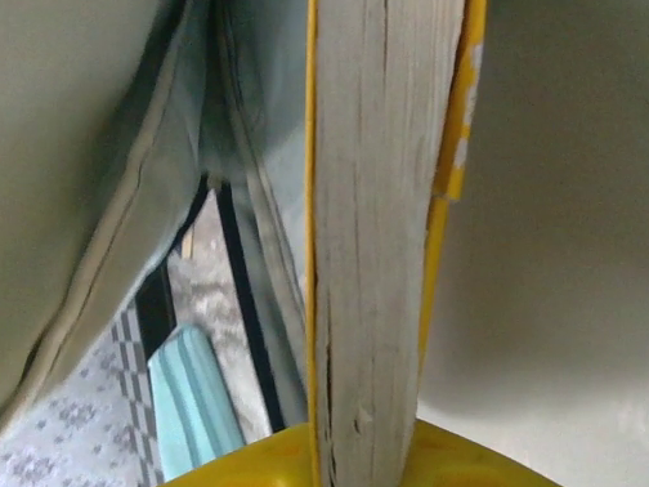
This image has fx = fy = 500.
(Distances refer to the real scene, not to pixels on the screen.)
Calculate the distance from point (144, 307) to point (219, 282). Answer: 16.6 cm.
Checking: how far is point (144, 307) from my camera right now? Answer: 60.1 cm.
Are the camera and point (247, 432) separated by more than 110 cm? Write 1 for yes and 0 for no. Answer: 0
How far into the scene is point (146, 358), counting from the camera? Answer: 59.5 cm.
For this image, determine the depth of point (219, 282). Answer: 48.5 cm.
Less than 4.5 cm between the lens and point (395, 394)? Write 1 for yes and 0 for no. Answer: 0
